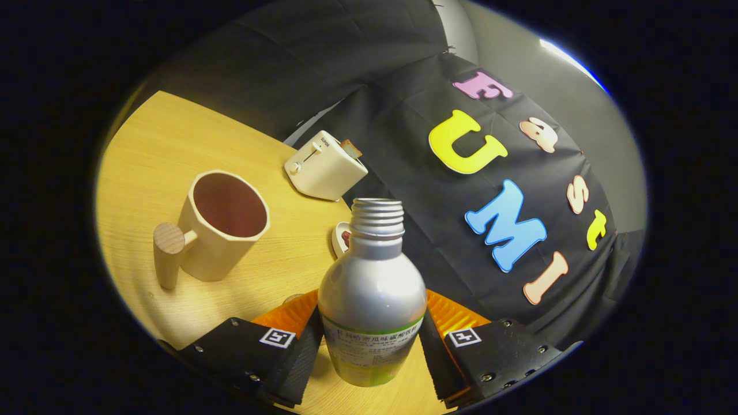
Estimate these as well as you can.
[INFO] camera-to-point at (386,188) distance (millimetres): 703
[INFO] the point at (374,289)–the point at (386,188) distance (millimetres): 641
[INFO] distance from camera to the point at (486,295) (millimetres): 563
